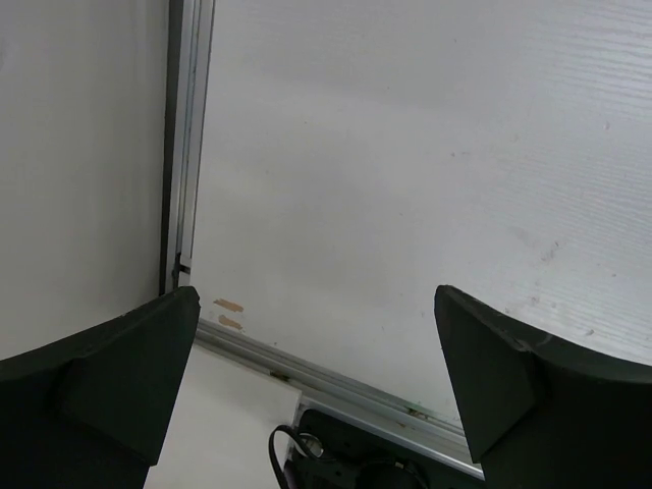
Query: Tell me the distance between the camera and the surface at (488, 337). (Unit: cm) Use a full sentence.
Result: The range from the camera to the surface at (488, 337) is 10.0 cm.
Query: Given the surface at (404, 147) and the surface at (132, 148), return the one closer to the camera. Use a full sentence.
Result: Of the two, the surface at (404, 147) and the surface at (132, 148), the one nearest the camera is the surface at (404, 147).
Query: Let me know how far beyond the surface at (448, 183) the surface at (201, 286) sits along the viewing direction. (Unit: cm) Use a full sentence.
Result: Compared with the surface at (448, 183), the surface at (201, 286) is farther from the lens by 10.2 cm.
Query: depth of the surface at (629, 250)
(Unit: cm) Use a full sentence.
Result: The distance from the camera to the surface at (629, 250) is 25.5 cm.
